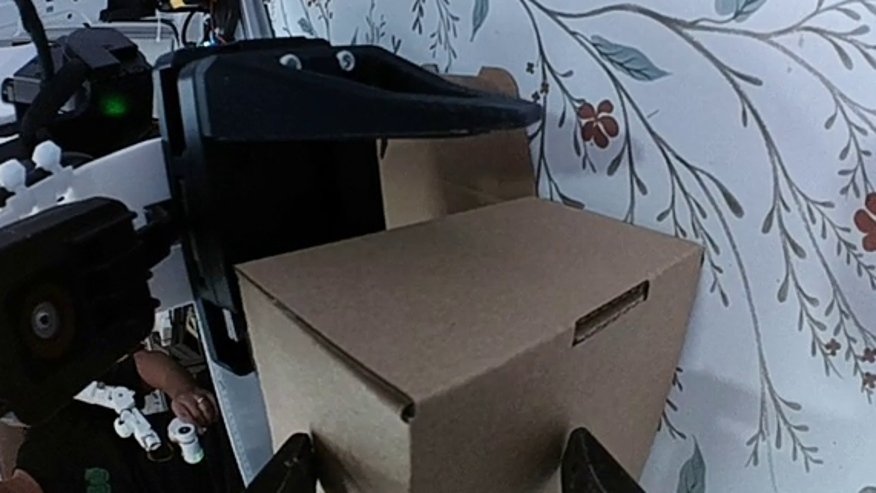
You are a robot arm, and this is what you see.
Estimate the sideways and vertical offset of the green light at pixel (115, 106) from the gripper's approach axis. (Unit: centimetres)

left by 14.6; up by 3.3

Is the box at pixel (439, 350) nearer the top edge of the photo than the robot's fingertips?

yes

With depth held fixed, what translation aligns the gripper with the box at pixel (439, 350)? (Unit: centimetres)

left by 0.0; up by 3.1

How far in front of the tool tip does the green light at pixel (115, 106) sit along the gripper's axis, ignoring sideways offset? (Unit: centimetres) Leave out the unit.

14.3

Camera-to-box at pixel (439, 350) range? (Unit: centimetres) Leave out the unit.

7.9

